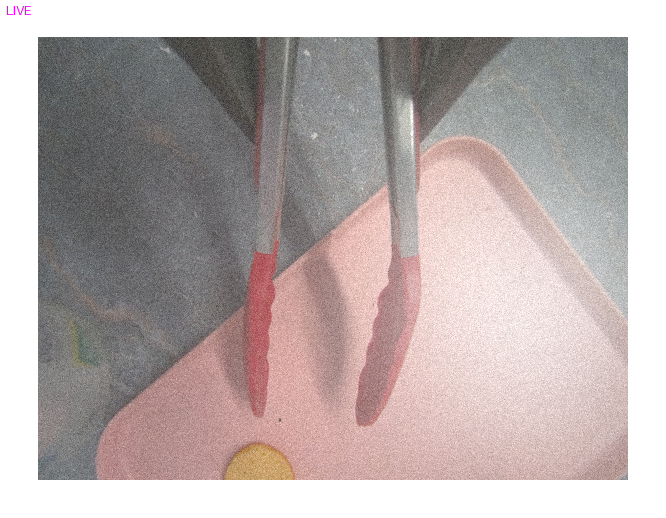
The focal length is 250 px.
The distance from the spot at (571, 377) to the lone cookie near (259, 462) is 8.1 in.
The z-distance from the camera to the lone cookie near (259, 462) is 5.8 in.
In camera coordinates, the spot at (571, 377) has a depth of 6.2 in.
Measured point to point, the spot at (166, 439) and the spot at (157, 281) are 3.7 in apart.
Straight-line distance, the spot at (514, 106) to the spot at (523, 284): 4.4 in.
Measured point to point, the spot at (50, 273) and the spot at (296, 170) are 6.8 in apart.
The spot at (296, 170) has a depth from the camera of 6.6 in.
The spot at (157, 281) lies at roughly 6.4 in from the camera.
